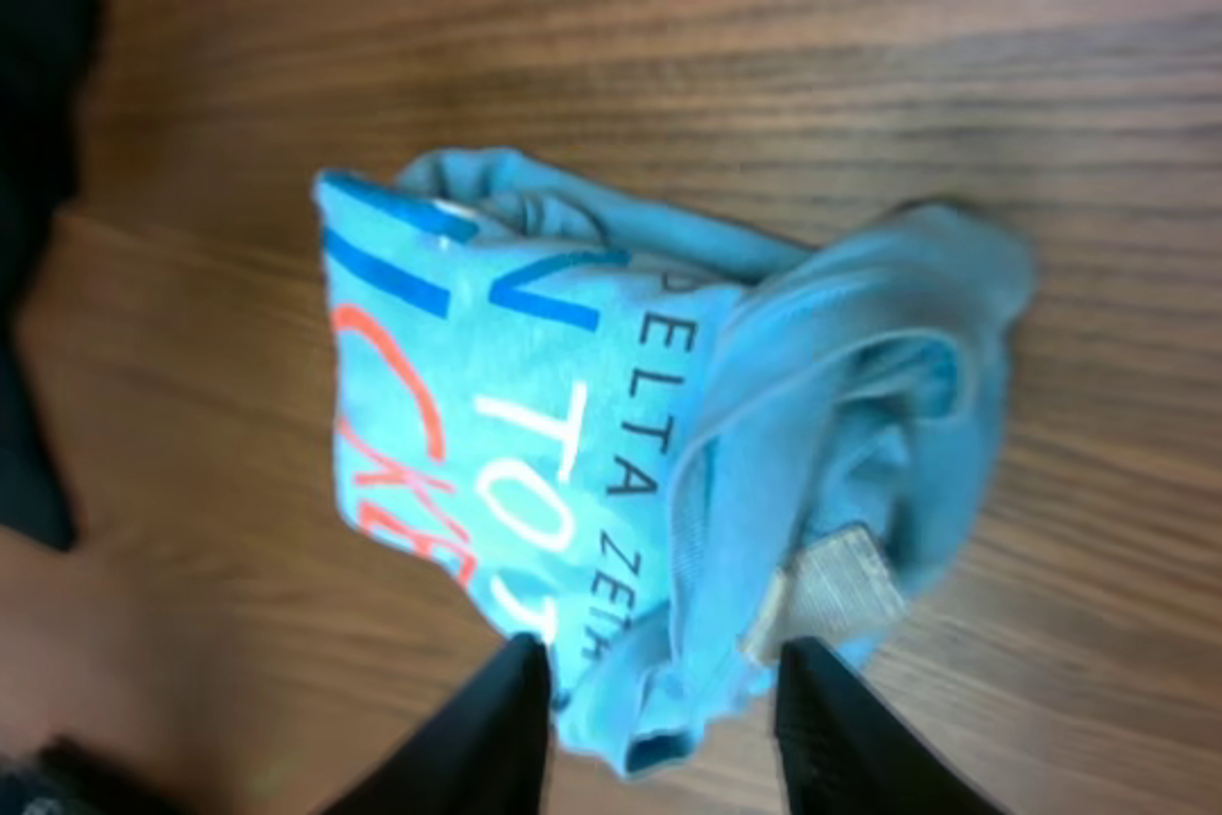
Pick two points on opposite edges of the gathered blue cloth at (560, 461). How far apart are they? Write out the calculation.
True span ≈ 20.6 cm
Opposite edges: (336, 432), (973, 515)
Apparent span = √((973 − 336)² + (515 − 432)²) = 642 px
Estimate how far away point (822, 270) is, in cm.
16.7
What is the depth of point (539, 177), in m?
0.245
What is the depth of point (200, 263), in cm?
32.4
